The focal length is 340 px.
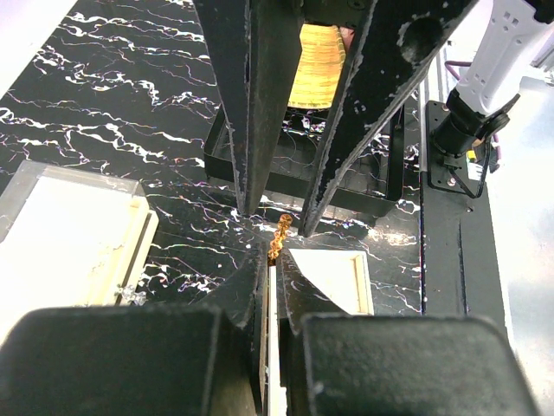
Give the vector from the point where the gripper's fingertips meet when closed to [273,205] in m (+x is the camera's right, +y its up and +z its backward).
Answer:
(-0.006, 0.027, -0.368)

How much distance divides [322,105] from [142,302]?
15.53 inches

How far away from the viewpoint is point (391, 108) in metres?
0.083

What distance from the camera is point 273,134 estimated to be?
12.8cm

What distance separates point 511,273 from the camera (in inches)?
20.30

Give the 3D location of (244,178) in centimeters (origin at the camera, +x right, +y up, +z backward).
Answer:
(-1.2, 1.1, -11.8)

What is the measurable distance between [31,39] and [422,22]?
0.768 meters

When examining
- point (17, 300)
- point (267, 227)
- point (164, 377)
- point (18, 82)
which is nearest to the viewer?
point (164, 377)

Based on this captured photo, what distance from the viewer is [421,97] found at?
667 millimetres

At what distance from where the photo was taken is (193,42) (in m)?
0.654

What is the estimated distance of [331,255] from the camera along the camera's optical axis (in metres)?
0.479

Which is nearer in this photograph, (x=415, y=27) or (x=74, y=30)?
(x=415, y=27)

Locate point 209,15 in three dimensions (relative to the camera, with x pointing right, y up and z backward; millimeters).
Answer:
(-17, 48, -82)

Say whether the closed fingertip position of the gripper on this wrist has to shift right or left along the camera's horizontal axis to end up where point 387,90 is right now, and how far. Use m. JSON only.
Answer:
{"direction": "right", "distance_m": 0.028}

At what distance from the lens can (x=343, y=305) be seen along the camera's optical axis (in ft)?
0.274

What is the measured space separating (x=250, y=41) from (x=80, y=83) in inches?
24.44

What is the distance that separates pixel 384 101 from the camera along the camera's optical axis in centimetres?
8.1

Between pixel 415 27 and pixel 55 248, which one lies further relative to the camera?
pixel 55 248

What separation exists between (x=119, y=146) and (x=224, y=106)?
0.493 meters

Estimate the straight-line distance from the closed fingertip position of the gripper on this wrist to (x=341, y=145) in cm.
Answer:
6.9

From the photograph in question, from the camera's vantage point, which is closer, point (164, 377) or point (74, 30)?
point (164, 377)

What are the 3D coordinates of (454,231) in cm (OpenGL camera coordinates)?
(28.0, -3.3, -53.4)

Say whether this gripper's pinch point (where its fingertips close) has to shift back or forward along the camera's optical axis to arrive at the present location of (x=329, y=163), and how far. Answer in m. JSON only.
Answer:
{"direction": "back", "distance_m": 0.048}

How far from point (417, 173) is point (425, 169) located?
1.9cm

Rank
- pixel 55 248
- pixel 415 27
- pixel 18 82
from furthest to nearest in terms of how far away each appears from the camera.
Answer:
pixel 18 82, pixel 55 248, pixel 415 27

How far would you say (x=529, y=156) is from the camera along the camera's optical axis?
24.86 inches

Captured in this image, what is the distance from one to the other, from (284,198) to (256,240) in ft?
0.275
